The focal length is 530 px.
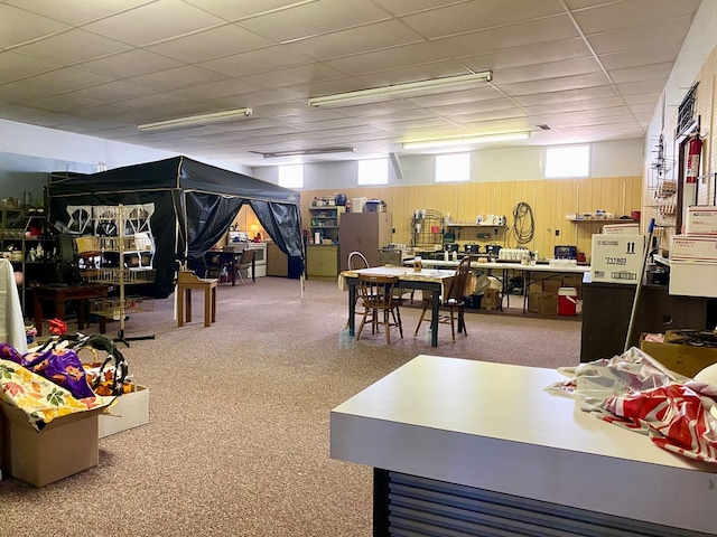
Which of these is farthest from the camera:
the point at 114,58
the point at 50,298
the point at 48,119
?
the point at 48,119

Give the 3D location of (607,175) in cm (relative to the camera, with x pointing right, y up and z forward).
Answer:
(448, 168, 955)

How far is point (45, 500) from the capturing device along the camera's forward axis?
2.47m

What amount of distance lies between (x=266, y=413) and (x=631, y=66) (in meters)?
4.75

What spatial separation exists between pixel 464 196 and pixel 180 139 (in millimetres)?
5544

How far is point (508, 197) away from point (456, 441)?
9.75m

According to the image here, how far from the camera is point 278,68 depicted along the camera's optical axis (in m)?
5.41

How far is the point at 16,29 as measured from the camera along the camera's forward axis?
4.41 metres

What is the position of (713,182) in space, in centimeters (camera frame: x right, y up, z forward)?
(202, 49, 303)

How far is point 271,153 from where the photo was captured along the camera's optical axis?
37.0 feet

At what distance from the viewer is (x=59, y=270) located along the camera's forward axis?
651 centimetres

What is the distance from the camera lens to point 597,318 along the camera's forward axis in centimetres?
372

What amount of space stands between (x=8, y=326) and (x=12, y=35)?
270 cm

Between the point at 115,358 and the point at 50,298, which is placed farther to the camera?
the point at 50,298

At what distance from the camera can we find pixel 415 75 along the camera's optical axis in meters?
5.61

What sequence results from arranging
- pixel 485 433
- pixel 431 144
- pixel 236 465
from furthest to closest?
pixel 431 144
pixel 236 465
pixel 485 433

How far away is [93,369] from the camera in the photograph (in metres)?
3.36

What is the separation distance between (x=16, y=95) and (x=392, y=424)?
24.0 feet

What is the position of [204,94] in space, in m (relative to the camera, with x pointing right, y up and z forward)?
(-1.88, 2.12, 6.46)

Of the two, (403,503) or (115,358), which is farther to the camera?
(115,358)

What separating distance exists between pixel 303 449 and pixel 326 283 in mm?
8743

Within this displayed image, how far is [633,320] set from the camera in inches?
133

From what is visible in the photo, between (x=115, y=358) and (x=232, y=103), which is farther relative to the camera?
(x=232, y=103)
